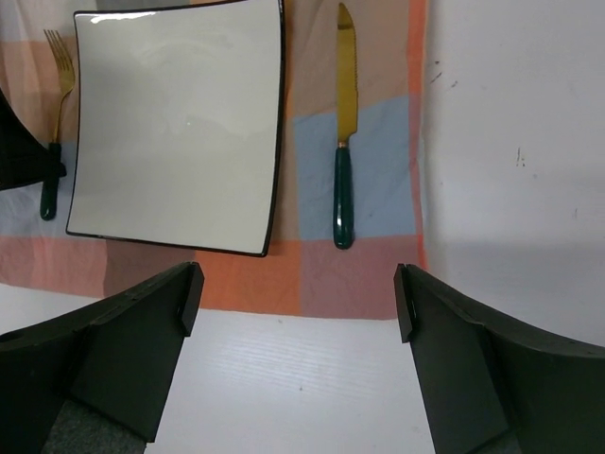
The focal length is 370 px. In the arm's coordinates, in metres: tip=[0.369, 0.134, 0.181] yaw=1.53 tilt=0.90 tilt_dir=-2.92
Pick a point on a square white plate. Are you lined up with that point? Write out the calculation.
Square white plate: at (181, 84)
Where the gripper would land if it went straight down: (364, 247)
Error right in the picture ~ -0.163 m
Error up in the picture ~ 0.142 m
Picture right, in the arm's axes = (cos(yaw), sin(yaw)) = (cos(1.53), sin(1.53)) = (0.041, 0.999)
Picture up, in the arm's axes = (-sin(yaw), cos(yaw)) = (-0.999, 0.041)
Move = error right * picture right + error up * picture up = -0.163 * (0.041, 0.999) + 0.142 * (-0.999, 0.041) = (-0.149, -0.157) m
New position = tip + move = (0.369, 0.134) + (-0.149, -0.157) = (0.220, -0.023) m
Distance to move = sqrt((-0.149)**2 + (-0.157)**2) = 0.216 m
Lined up (within 0.02 m)? 0.216 >= 0.02, so no
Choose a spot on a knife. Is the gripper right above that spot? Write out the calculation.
Knife: at (345, 35)
Where the gripper would land if it went straight down: (364, 247)
Error right in the picture ~ -0.013 m
Error up in the picture ~ 0.166 m
Picture right, in the arm's axes = (cos(yaw), sin(yaw)) = (cos(1.53), sin(1.53)) = (0.041, 0.999)
Picture up, in the arm's axes = (-sin(yaw), cos(yaw)) = (-0.999, 0.041)
Move = error right * picture right + error up * picture up = -0.013 * (0.041, 0.999) + 0.166 * (-0.999, 0.041) = (-0.166, -0.006) m
New position = tip + move = (0.369, 0.134) + (-0.166, -0.006) = (0.203, 0.128) m
Distance to move = sqrt((-0.166)**2 + (-0.006)**2) = 0.166 m
Lined up (within 0.02 m)? 0.166 >= 0.02, so no
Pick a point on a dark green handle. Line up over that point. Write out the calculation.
Dark green handle: at (343, 177)
Where the gripper would land if it went straight down: (364, 247)
Error right in the picture ~ -0.015 m
Error up in the picture ~ 0.055 m
Picture right, in the arm's axes = (cos(yaw), sin(yaw)) = (cos(1.53), sin(1.53)) = (0.041, 0.999)
Picture up, in the arm's axes = (-sin(yaw), cos(yaw)) = (-0.999, 0.041)
Move = error right * picture right + error up * picture up = -0.015 * (0.041, 0.999) + 0.055 * (-0.999, 0.041) = (-0.056, -0.013) m
New position = tip + move = (0.369, 0.134) + (-0.056, -0.013) = (0.313, 0.121) m
Distance to move = sqrt((-0.056)**2 + (-0.013)**2) = 0.057 m
Lined up before the move (within 0.02 m)? 0.057 >= 0.02, so no
